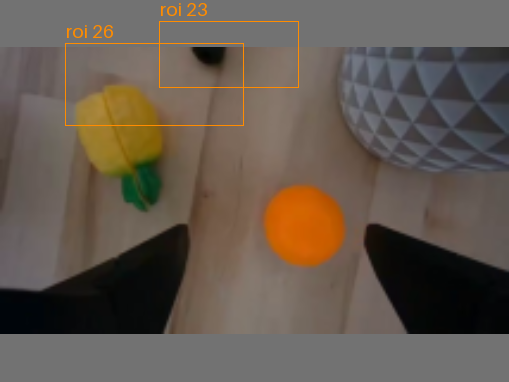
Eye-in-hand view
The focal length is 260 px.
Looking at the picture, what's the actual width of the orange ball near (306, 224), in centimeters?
5.2
